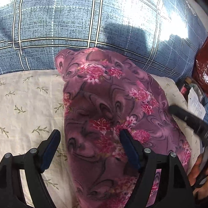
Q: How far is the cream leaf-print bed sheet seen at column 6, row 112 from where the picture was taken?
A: roughly 0.098 metres
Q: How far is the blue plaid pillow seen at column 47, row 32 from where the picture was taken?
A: roughly 0.136 metres
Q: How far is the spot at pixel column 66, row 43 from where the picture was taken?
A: roughly 0.172 metres
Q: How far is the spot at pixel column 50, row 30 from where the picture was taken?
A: roughly 0.136 metres
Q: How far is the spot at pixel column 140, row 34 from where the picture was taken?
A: roughly 0.194 metres
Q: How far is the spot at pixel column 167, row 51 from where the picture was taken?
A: roughly 0.243 metres
